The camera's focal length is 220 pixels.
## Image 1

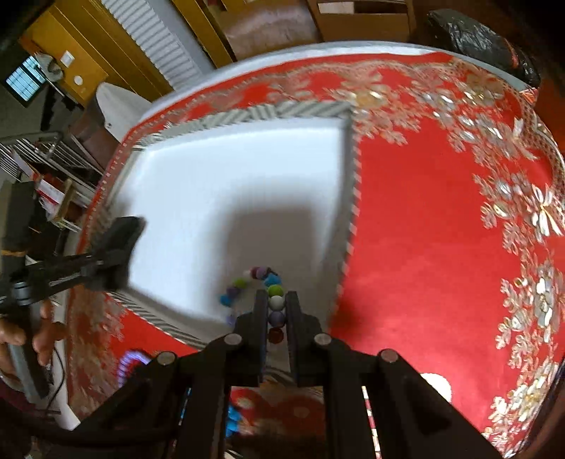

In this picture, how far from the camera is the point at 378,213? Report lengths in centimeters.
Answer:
about 15.6 centimeters
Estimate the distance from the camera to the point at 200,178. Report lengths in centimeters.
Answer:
about 23.2 centimeters
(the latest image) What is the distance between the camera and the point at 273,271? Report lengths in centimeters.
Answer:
about 16.3 centimeters
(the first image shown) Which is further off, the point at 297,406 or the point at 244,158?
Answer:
the point at 244,158
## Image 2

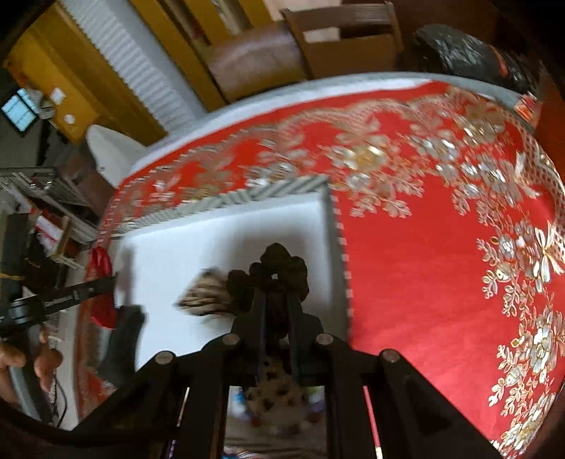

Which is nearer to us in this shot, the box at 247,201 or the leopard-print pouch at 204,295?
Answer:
the leopard-print pouch
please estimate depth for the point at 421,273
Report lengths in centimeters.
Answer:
about 14.8 centimeters
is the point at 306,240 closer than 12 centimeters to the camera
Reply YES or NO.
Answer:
NO
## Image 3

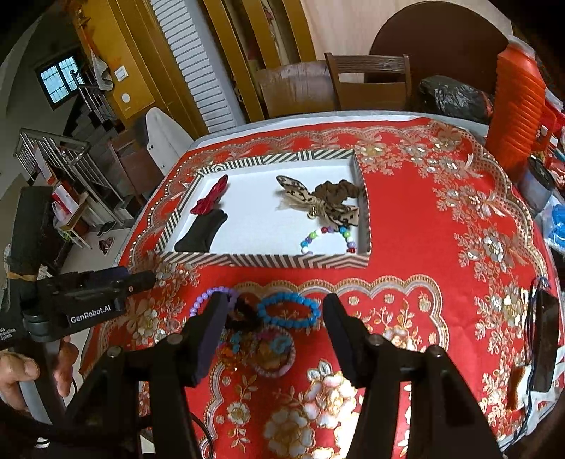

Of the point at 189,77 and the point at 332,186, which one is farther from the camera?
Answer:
the point at 189,77
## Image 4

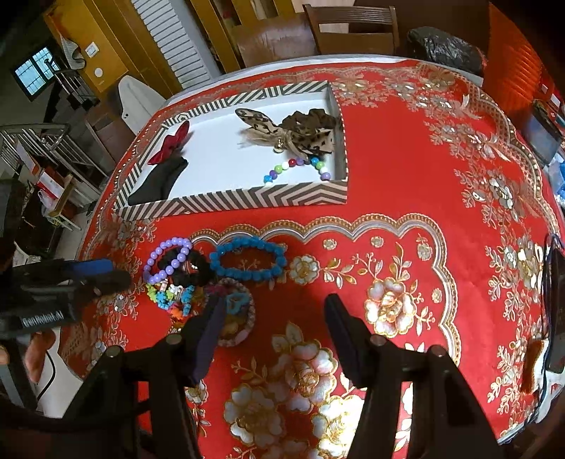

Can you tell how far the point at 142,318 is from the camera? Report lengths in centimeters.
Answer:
about 20.7 centimeters
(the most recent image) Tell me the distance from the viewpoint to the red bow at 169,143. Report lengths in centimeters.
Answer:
about 28.4 centimeters
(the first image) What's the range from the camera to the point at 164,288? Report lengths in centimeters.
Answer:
about 19.5 centimeters
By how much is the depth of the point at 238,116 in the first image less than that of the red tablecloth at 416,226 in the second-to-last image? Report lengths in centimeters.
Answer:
5.7 centimeters
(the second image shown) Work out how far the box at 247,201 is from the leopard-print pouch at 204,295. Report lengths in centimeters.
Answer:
about 10.3 centimeters
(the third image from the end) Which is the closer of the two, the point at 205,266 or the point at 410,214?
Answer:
the point at 410,214
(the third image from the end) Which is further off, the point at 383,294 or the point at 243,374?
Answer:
the point at 383,294
